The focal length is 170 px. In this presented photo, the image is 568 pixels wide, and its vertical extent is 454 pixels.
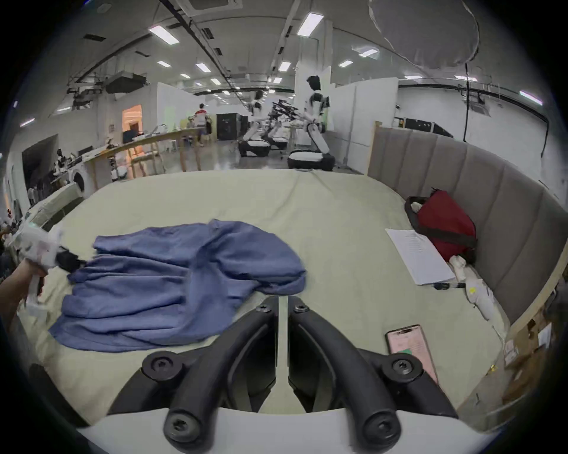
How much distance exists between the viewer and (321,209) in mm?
528

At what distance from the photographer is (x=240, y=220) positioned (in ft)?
1.47

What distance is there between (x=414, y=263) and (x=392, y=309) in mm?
162

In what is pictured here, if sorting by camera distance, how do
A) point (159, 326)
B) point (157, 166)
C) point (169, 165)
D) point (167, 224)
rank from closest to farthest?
1. point (159, 326)
2. point (167, 224)
3. point (157, 166)
4. point (169, 165)

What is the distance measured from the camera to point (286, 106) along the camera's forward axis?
5.864ft

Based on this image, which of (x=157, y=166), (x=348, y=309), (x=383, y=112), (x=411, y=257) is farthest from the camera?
(x=157, y=166)

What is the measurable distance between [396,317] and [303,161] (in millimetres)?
2249

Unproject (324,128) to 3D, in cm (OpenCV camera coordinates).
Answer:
(59.5, -146.0, 215.1)

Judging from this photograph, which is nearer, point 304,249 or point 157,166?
point 304,249

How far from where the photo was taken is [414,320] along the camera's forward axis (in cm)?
20.7

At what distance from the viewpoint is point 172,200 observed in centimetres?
54.3

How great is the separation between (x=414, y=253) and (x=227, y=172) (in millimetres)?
909

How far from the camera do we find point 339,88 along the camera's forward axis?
8.538 feet

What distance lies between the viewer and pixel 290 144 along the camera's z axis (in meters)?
4.00

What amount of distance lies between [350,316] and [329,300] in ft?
0.15

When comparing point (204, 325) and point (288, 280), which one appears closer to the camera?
point (204, 325)

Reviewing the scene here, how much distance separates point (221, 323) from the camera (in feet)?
0.67

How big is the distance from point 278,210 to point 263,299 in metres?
0.30

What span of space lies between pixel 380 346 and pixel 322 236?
0.28 m

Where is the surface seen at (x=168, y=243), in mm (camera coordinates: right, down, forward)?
(-262, 37, 320)

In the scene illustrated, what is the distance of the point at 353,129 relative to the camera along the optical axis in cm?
257.8

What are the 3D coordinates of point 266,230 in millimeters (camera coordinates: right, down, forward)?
(-43, 7, 413)

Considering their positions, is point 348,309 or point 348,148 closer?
point 348,309
